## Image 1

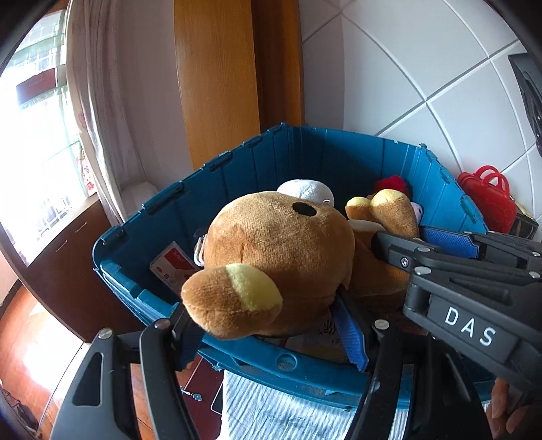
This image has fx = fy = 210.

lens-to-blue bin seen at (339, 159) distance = 54 centimeters
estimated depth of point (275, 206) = 12 centimeters
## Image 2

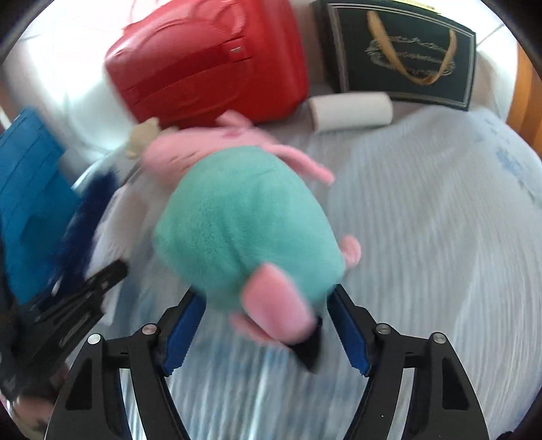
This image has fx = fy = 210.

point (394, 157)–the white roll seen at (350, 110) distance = 8 centimeters
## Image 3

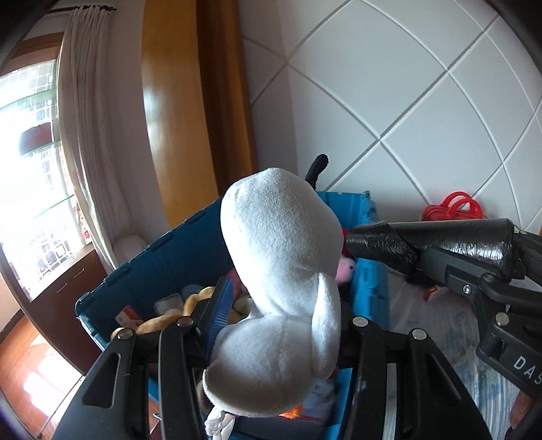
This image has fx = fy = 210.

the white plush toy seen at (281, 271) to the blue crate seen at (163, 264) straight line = 36 centimeters
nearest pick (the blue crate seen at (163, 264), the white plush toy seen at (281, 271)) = the white plush toy
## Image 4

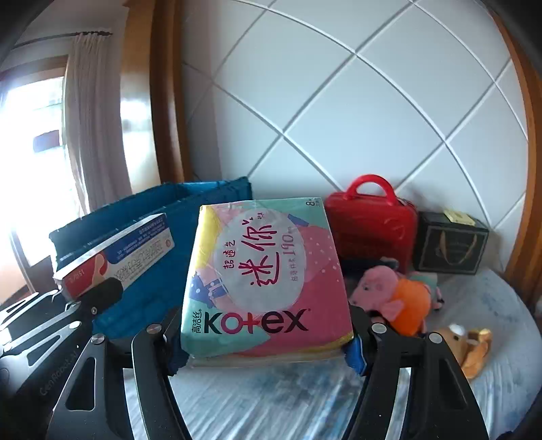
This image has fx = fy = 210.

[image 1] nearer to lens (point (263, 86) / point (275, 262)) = point (275, 262)
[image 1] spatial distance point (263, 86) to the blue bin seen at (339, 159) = 32 centimeters
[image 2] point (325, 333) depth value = 13 centimeters
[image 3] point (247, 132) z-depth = 60 centimeters
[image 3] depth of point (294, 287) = 9 centimeters
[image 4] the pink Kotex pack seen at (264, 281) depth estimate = 9 centimeters
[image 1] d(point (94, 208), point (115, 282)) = 110 centimeters
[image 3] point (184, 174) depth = 68 centimeters
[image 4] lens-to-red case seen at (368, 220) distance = 54 centimeters
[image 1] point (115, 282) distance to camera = 14 centimeters
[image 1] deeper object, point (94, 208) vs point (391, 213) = point (94, 208)
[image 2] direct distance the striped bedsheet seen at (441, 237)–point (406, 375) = 11 centimeters
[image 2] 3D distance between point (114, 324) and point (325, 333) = 22 centimeters
